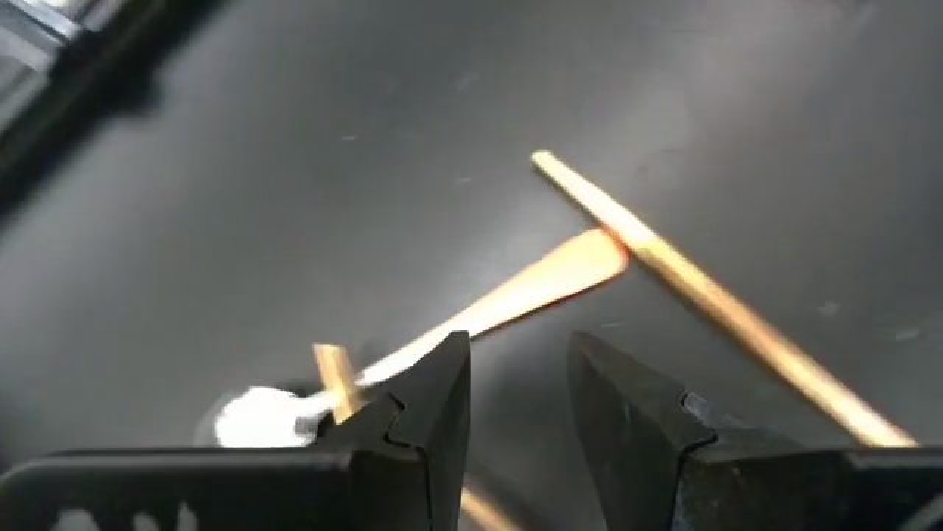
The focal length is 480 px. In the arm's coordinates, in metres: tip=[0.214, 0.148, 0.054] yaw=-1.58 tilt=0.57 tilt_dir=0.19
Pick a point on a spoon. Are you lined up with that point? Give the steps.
Spoon: at (507, 301)
Going straight down, the gripper lands at: (526, 358)
Gap right in the image ≈ -0.005 m
Gap up in the image ≈ 0.018 m
Image right, in the arm's axes = (cos(yaw), sin(yaw)) = (cos(-1.58), sin(-1.58)) = (-0.009, -1.000)
Image up, in the arm's axes = (-sin(yaw), cos(yaw)) = (1.000, -0.009)
Move = gap right * image right + gap up * image up = -0.005 * (-0.009, -1.000) + 0.018 * (1.000, -0.009) = (0.018, 0.005) m
Target = tip + move = (0.214, 0.148) + (0.018, 0.005) = (0.232, 0.153) m
Distance to move = sqrt(0.018^2 + 0.005^2) = 0.019 m
Lined up (within 0.02 m)? 0.019 < 0.02, so yes
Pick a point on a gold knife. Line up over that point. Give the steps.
Gold knife: at (693, 288)
Going straight down, the gripper lands at: (526, 358)
Gap right in the image ≈ 0.053 m
Gap up in the image ≈ 0.021 m
Image right, in the arm's axes = (cos(yaw), sin(yaw)) = (cos(-1.58), sin(-1.58)) = (-0.009, -1.000)
Image up, in the arm's axes = (-sin(yaw), cos(yaw)) = (1.000, -0.009)
Move = gap right * image right + gap up * image up = 0.053 * (-0.009, -1.000) + 0.021 * (1.000, -0.009) = (0.021, -0.053) m
Target = tip + move = (0.214, 0.148) + (0.021, -0.053) = (0.235, 0.095) m
Distance to move = sqrt(0.021^2 + (-0.053)^2) = 0.057 m
Already lined up (within 0.02 m)? 0.057 >= 0.02, so no
